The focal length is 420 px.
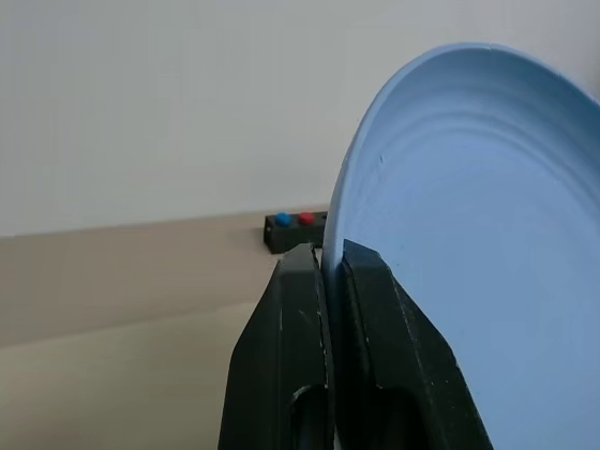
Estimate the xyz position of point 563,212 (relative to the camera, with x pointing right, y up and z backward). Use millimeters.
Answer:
(109, 5, -177)

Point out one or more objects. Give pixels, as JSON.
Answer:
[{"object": "small black box", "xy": [294, 231]}]

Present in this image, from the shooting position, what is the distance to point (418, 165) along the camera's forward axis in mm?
140

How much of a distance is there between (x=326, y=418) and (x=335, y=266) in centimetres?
2.9

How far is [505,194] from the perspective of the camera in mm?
160

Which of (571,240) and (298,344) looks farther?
(571,240)

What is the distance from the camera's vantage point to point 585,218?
18.4cm

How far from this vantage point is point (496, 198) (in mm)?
157

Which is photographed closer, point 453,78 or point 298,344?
point 298,344

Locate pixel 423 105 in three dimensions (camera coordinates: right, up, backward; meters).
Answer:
(0.041, 0.040, -0.141)

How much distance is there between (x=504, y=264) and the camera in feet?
0.485

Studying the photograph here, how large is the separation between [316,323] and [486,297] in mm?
90

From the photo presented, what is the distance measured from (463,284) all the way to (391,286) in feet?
0.229

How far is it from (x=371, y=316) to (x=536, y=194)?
135 millimetres

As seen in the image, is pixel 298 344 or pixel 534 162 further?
pixel 534 162

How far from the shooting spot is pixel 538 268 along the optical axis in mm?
158

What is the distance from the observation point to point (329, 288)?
8.2cm

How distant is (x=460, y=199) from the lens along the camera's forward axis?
0.145m
